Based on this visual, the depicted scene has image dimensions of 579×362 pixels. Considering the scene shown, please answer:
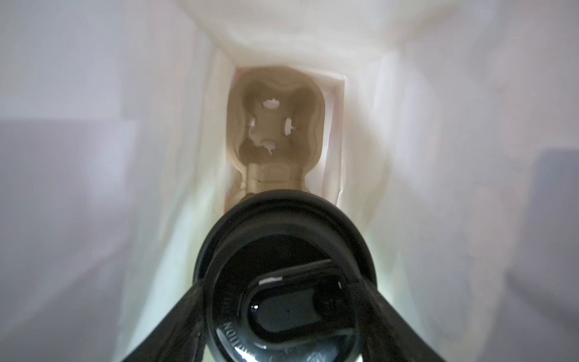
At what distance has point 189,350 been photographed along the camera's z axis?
0.060m

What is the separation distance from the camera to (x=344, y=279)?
66mm

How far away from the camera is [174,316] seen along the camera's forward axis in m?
0.060

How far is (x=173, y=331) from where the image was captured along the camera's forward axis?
0.057 metres

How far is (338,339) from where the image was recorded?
0.076 m

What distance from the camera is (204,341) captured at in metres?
0.069

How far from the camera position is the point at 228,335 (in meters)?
0.072

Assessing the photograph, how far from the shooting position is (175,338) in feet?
0.183

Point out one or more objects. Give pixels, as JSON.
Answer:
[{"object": "takeout coffee", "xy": [282, 225]}, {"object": "pulp carrier", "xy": [275, 125]}]
